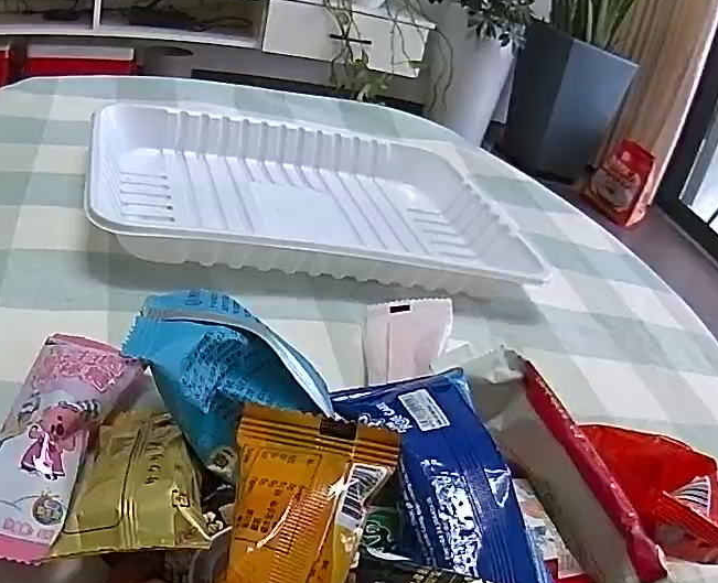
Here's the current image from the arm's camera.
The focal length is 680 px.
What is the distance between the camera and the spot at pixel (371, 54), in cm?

Approximately 207.9 cm.

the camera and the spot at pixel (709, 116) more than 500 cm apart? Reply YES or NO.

NO

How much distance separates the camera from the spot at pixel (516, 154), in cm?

Close to 247.0 cm.

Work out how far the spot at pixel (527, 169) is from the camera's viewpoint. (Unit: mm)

The camera is 2446 mm from the spot at pixel (527, 169).

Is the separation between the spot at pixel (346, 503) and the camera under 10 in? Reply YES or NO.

YES

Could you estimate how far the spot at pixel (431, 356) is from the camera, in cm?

Approximately 30.6 cm.

